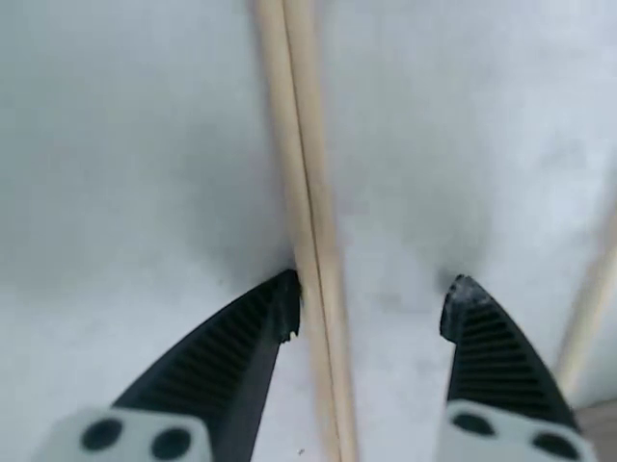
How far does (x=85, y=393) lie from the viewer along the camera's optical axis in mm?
155

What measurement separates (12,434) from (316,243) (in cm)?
13.7

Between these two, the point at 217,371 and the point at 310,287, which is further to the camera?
the point at 310,287

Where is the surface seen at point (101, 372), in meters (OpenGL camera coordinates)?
(-0.075, -0.049, -0.152)

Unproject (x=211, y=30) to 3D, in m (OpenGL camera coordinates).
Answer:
(-0.026, 0.050, -0.109)

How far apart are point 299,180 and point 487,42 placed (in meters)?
0.062

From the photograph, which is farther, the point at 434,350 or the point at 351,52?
the point at 434,350

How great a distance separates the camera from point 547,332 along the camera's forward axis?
0.158 meters

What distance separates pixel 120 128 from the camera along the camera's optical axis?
0.384 feet

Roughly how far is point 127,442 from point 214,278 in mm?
70

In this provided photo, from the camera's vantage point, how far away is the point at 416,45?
0.113 metres

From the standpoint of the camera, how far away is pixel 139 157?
4.76 inches

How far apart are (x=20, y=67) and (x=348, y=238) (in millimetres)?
98

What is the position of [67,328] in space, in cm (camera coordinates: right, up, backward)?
(-8.2, -3.2, -14.4)

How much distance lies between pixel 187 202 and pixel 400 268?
70 mm

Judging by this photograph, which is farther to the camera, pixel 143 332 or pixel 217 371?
pixel 143 332

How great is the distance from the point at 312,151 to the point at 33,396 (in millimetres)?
132

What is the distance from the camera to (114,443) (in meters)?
0.072

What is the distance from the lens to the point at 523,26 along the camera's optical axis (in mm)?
114

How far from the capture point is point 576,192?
0.135 m

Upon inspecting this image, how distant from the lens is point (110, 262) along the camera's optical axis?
0.135m
